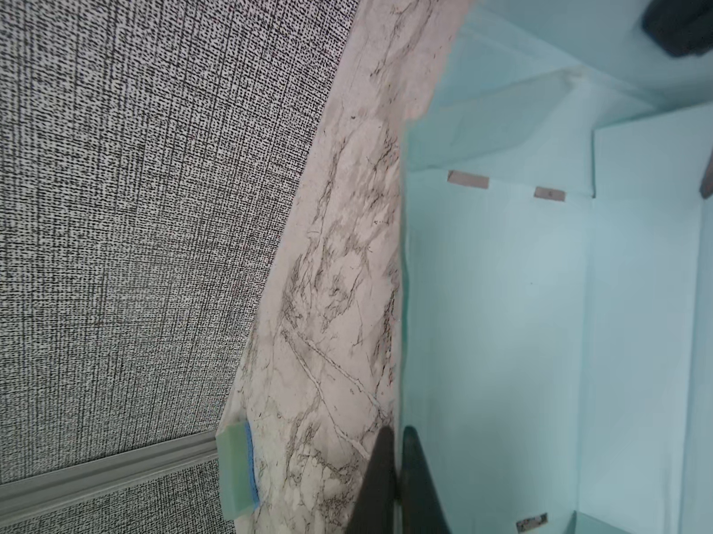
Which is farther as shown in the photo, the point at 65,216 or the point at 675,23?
the point at 65,216

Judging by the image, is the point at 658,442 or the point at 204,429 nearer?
the point at 658,442

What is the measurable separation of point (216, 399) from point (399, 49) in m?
0.628

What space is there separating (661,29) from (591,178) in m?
0.072

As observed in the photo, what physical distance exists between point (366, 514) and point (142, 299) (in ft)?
1.602

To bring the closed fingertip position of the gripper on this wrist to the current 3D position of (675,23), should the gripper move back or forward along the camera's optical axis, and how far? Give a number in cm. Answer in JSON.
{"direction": "back", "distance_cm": 2.9}

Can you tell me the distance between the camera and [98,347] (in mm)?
460

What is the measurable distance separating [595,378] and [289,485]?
0.374 metres

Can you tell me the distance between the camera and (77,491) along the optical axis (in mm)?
530

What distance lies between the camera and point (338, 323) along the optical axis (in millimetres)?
316

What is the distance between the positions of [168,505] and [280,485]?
0.317 meters

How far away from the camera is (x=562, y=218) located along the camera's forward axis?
128 millimetres

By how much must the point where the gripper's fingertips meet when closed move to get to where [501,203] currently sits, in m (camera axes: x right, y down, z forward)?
(0.050, -0.079, 0.029)

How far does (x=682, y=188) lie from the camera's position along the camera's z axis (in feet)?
0.336

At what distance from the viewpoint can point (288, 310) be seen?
40.7 cm

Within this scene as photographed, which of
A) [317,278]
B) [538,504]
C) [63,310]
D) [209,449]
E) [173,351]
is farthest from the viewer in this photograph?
[209,449]

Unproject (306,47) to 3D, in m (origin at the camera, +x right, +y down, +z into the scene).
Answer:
(-0.055, -0.241, 0.367)

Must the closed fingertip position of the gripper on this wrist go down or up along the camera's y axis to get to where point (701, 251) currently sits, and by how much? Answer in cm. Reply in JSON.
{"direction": "up", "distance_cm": 5.9}

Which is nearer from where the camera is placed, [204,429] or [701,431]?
[701,431]

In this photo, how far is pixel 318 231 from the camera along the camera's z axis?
0.360m

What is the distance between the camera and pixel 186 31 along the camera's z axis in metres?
0.326

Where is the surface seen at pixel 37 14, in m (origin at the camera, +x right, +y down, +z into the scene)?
(-0.255, -0.191, 0.286)

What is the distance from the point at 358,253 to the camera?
0.299m

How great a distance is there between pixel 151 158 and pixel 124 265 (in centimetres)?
13.7

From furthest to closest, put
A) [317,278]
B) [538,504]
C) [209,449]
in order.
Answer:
[209,449] → [317,278] → [538,504]

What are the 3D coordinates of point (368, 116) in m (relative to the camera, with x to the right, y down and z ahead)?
(0.015, -0.140, 0.301)

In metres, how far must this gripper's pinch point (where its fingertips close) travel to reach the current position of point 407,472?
0.022
